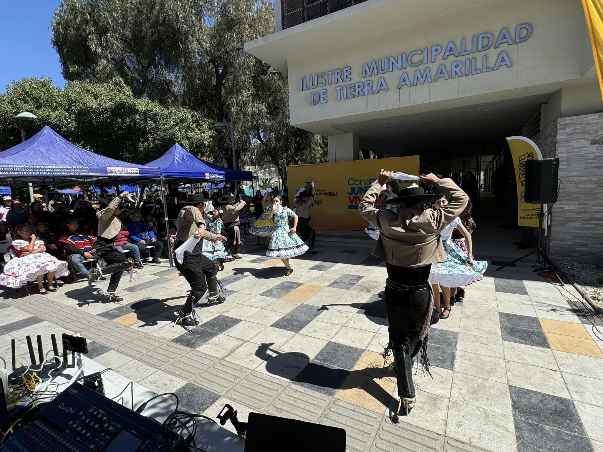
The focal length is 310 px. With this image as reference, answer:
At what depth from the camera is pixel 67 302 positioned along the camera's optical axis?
583 centimetres

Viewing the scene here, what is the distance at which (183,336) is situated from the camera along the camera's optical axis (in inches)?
170

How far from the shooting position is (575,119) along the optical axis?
6832 mm

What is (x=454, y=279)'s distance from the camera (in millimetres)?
3920

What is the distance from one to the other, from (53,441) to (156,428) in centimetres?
50

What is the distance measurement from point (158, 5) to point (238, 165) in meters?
8.71

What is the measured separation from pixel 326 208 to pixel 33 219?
923cm

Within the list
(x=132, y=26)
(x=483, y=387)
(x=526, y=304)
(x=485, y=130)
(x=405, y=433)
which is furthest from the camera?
(x=132, y=26)

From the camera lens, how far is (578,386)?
9.86 ft

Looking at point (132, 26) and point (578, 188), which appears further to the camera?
point (132, 26)

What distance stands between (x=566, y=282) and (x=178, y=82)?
1888 cm

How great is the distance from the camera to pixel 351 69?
938cm

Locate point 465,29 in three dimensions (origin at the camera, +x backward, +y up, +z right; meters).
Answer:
(-7.64, 4.88, 4.07)

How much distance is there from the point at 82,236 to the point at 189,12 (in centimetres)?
1351

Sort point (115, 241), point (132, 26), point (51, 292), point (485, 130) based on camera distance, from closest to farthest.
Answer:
point (51, 292) → point (115, 241) → point (485, 130) → point (132, 26)

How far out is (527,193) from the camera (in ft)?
20.0

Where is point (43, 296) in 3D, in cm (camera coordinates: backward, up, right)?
(-619, -142, -519)

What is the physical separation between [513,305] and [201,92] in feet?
56.2

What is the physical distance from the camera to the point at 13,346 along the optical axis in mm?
2477

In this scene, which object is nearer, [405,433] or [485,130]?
[405,433]

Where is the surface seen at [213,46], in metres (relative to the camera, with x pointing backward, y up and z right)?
(-15.92, 9.29, -4.53)

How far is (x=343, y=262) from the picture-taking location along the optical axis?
802 centimetres

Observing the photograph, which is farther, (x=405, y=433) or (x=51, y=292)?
(x=51, y=292)
